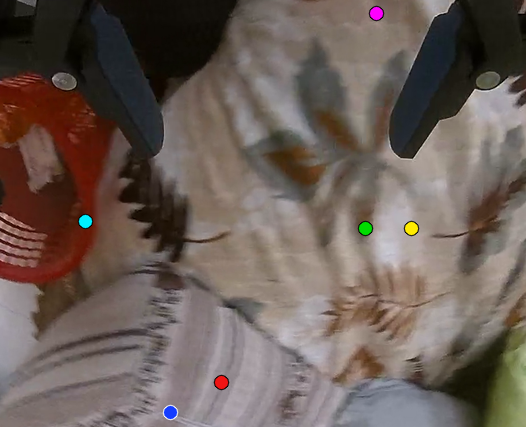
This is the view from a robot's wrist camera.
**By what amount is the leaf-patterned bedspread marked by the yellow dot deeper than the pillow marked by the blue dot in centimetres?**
About 6 centimeters.

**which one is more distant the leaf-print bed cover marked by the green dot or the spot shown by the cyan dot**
The leaf-print bed cover marked by the green dot.

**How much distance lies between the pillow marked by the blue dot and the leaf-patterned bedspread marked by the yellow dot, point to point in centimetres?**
About 27 centimeters.

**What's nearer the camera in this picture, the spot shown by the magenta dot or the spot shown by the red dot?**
The spot shown by the magenta dot.

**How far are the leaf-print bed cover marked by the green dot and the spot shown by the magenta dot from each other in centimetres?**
About 18 centimeters.

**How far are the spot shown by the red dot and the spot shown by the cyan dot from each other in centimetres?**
About 18 centimeters.

